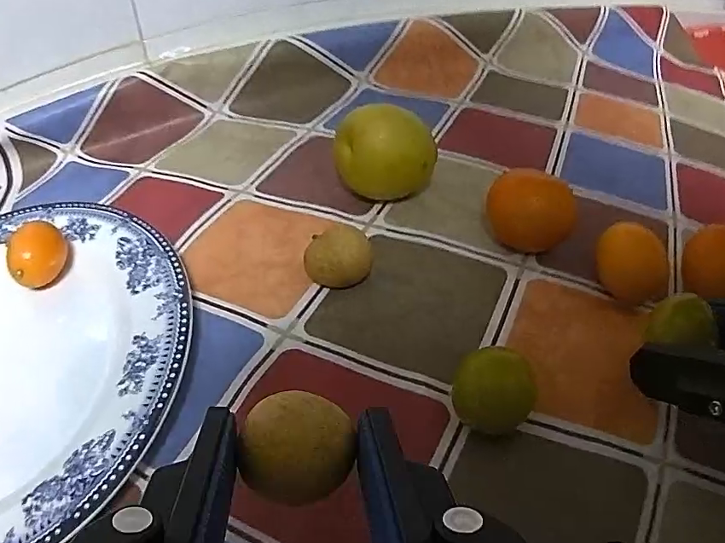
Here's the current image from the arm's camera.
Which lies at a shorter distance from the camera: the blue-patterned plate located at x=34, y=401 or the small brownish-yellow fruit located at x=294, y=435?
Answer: The small brownish-yellow fruit
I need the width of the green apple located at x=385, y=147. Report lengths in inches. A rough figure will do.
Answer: 2 inches
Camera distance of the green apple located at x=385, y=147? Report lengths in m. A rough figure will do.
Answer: 0.24 metres
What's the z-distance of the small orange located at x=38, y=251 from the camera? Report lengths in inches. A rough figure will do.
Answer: 9 inches
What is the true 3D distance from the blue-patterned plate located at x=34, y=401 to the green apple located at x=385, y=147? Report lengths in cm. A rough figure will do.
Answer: 19 centimetres
